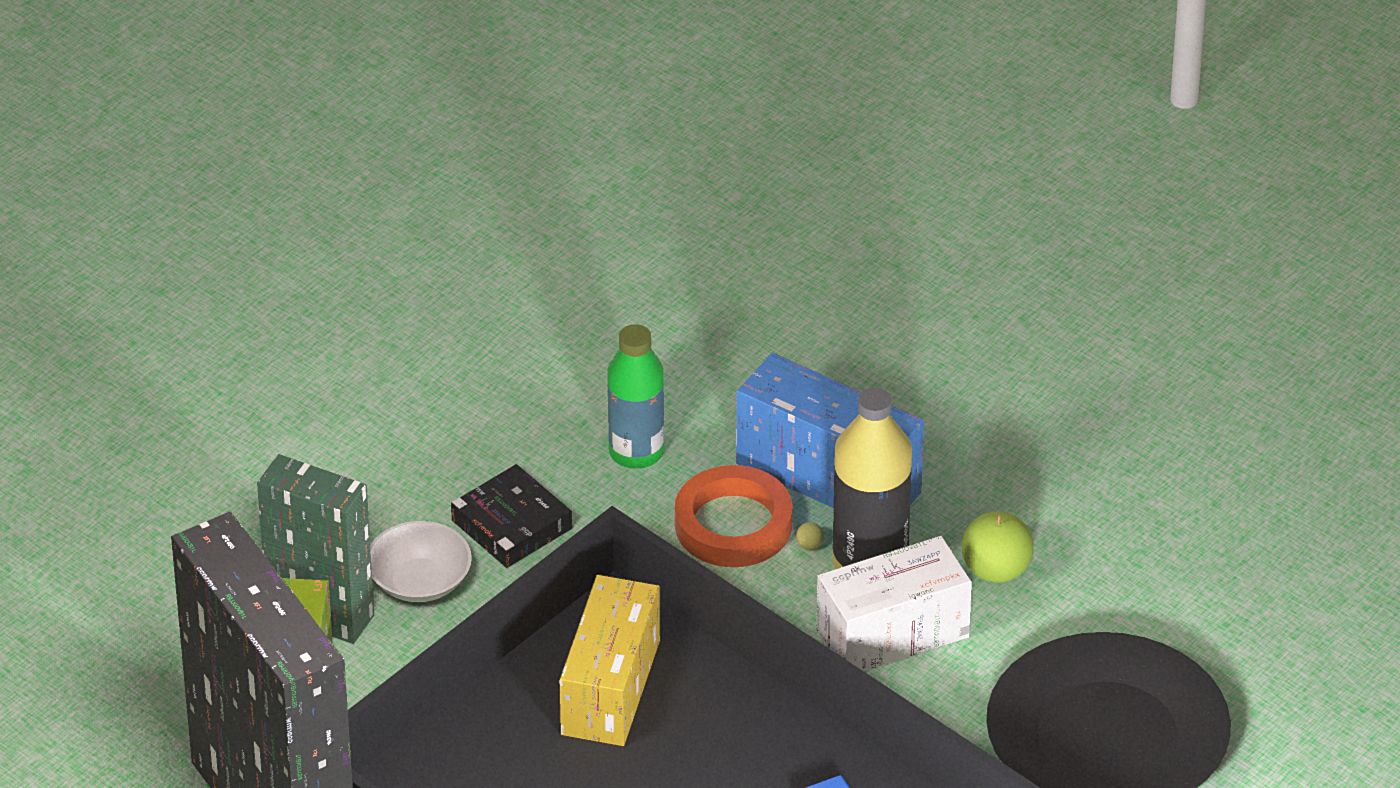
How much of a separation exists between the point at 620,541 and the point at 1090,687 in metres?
0.451

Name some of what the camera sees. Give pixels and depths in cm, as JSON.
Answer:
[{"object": "box", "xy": [894, 604], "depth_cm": 529.4}]

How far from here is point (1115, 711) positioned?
5.297 meters

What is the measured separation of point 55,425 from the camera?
5.564 meters

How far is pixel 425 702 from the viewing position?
527.9 cm

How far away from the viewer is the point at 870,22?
597.7cm

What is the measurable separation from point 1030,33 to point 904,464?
2.587ft

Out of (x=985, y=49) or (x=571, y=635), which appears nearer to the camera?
(x=571, y=635)

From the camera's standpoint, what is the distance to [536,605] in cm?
534.6

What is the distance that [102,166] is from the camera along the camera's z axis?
5.823 metres

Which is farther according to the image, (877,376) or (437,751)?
(877,376)

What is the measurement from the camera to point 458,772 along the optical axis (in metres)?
5.246

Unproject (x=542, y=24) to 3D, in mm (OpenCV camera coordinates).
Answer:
(-160, -375, 5975)

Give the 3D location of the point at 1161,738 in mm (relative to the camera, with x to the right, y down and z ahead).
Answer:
(414, 309, 5273)

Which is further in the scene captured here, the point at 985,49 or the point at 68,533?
the point at 985,49

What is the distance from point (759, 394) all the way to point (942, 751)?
0.438m

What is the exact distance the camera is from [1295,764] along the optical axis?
17.245 feet

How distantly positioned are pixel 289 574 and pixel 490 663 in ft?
0.654
